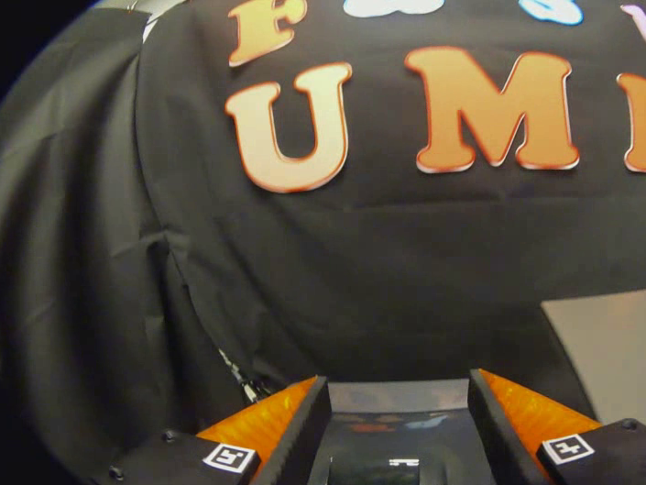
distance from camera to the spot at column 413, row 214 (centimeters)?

57.5 cm or so.

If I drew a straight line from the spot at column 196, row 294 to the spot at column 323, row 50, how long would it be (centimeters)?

73.1 cm

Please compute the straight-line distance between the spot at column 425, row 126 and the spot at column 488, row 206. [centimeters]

About 22.4 cm, straight-line.

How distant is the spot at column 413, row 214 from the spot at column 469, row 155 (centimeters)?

The distance is about 17.8 cm.

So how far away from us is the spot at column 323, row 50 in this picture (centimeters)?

Looks like 50.1 cm.

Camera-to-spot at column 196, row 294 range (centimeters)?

73.4 cm, roughly.

